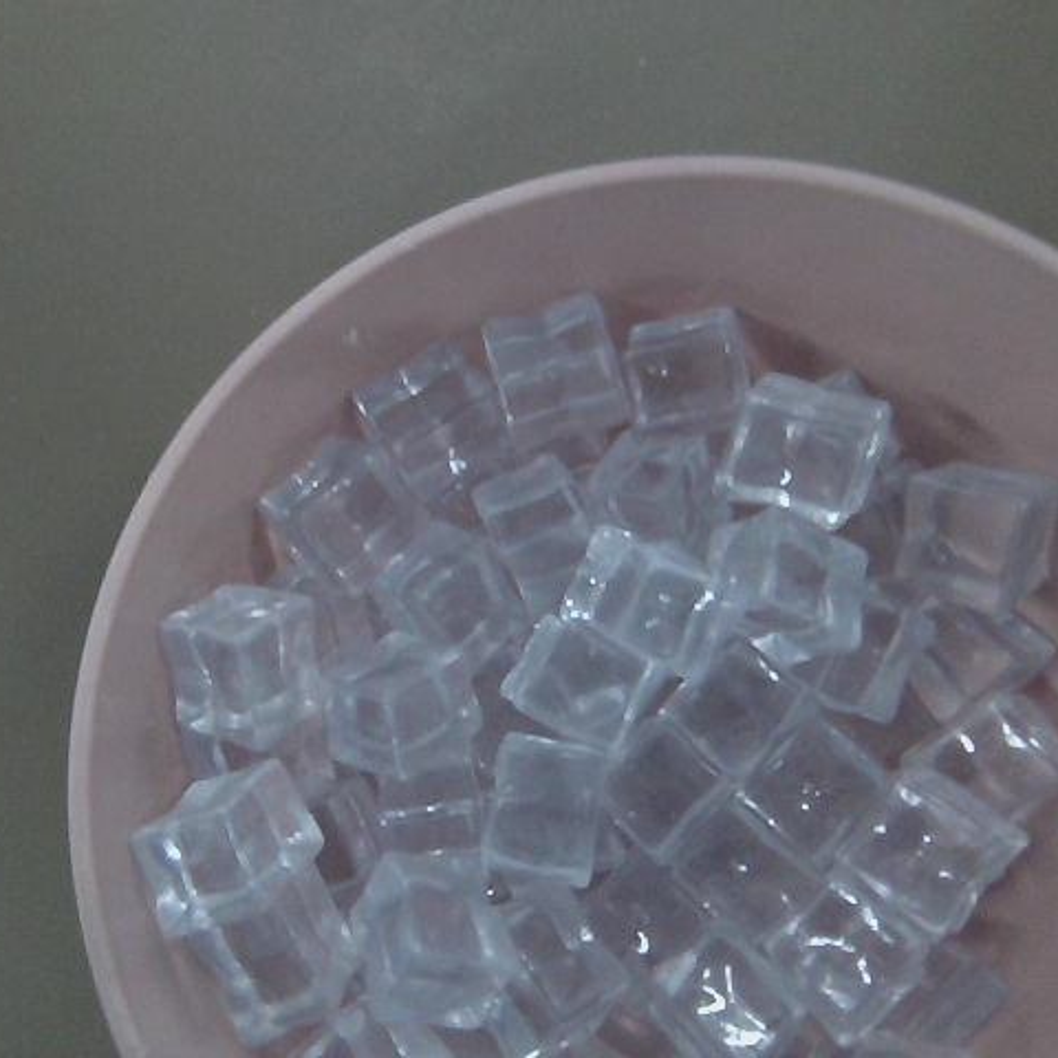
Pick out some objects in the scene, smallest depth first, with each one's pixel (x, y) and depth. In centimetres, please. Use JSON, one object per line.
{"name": "clear plastic ice cube", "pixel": [206, 860], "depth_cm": 18.0}
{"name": "clear plastic ice cube", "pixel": [241, 662], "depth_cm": 18.8}
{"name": "clear plastic ice cube", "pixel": [435, 948], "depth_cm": 18.9}
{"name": "clear plastic ice cube", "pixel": [792, 587], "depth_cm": 19.4}
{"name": "clear plastic ice cube", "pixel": [805, 448], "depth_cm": 19.5}
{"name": "clear plastic ice cube", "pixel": [929, 849], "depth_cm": 19.5}
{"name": "clear plastic ice cube", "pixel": [657, 600], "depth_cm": 19.7}
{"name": "clear plastic ice cube", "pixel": [847, 957], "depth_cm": 19.8}
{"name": "clear plastic ice cube", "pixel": [408, 706], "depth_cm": 19.8}
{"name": "clear plastic ice cube", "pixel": [545, 801], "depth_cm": 19.9}
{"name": "clear plastic ice cube", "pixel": [585, 686], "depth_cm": 20.0}
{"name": "clear plastic ice cube", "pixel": [691, 369], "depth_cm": 20.3}
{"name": "clear plastic ice cube", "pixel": [344, 514], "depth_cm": 20.4}
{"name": "clear plastic ice cube", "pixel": [556, 373], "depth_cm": 20.5}
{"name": "clear plastic ice cube", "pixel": [437, 419], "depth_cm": 20.6}
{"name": "clear plastic ice cube", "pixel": [446, 589], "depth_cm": 20.6}
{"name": "clear plastic ice cube", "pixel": [536, 519], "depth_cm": 20.8}

